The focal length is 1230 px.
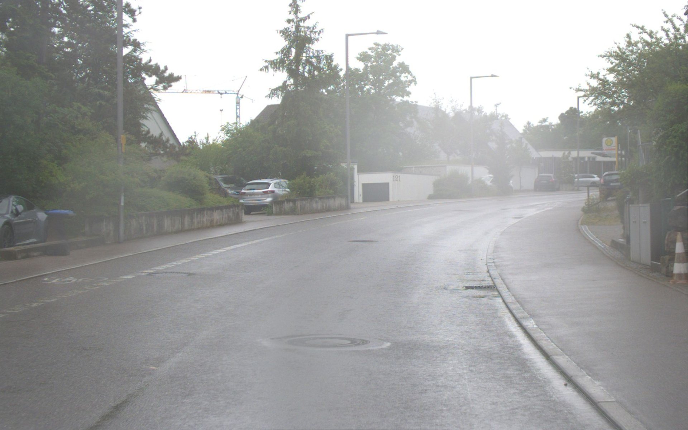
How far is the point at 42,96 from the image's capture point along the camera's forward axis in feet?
96.6

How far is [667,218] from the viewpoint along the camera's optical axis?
67.9ft

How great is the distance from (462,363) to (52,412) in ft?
13.8

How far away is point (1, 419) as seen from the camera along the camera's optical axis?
8.20 meters

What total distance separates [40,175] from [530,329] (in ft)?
61.2

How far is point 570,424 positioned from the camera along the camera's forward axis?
27.5ft

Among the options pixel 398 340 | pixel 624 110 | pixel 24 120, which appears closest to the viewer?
pixel 398 340

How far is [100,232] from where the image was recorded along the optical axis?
29188 mm

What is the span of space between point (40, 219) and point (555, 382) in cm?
1793

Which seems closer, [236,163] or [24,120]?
[24,120]

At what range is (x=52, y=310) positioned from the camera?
606 inches

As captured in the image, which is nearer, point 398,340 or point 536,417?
point 536,417

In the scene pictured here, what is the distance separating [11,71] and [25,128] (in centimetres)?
178

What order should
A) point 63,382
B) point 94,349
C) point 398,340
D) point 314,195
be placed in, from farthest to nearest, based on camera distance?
1. point 314,195
2. point 398,340
3. point 94,349
4. point 63,382

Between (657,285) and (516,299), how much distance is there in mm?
2570

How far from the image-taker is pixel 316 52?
194 feet

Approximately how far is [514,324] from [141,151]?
1894 centimetres

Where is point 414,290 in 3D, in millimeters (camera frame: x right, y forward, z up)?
(1128, 19096, -1225)

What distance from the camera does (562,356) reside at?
1156cm

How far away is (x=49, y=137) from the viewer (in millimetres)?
29583

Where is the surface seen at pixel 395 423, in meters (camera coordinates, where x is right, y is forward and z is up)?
(0.36, 8.39, -1.45)

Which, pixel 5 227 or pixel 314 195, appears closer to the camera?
pixel 5 227

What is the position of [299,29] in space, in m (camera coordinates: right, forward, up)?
(-2.02, 59.25, 8.69)
